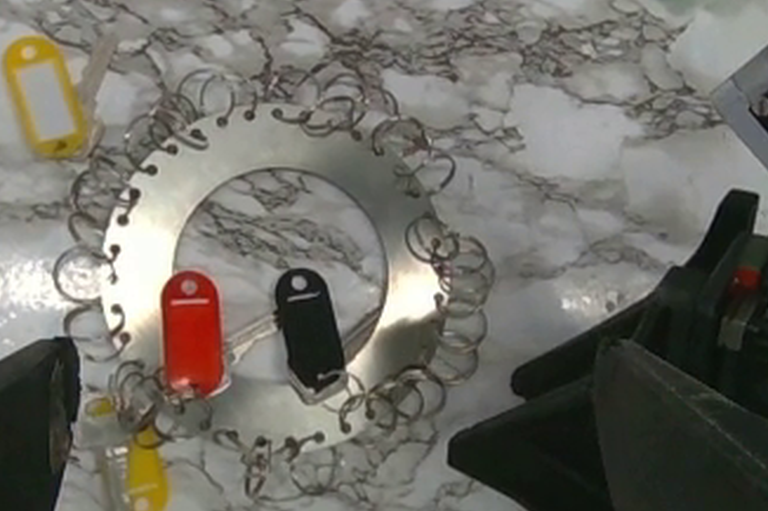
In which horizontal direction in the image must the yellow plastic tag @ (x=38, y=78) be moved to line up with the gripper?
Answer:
right
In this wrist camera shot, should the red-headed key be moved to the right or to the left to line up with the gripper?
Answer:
right
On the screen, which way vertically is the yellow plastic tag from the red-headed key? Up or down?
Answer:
up
